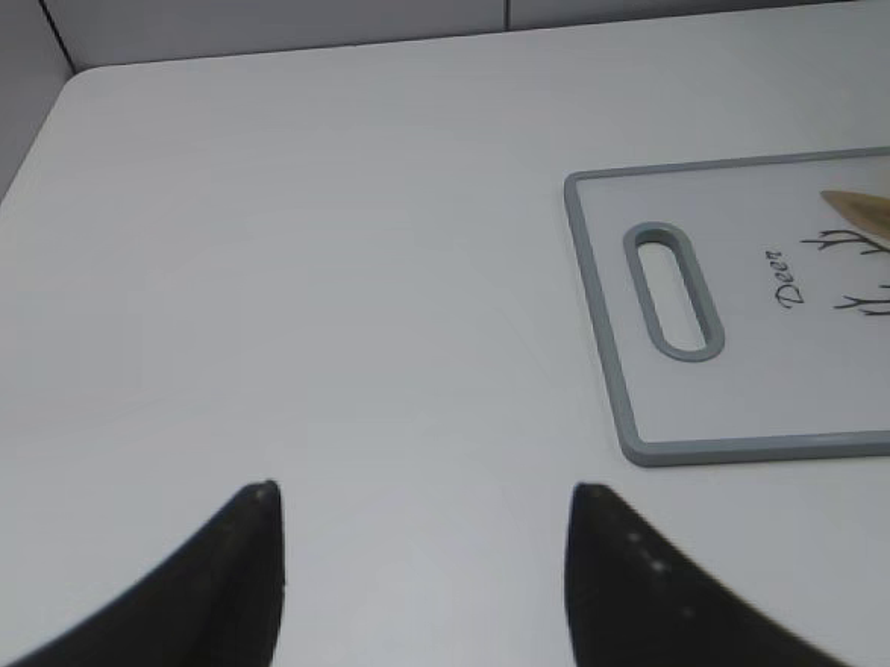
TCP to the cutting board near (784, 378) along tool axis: 26.3 centimeters.
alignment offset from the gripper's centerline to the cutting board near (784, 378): Right: 19.4 centimeters; down: 8.4 centimeters.
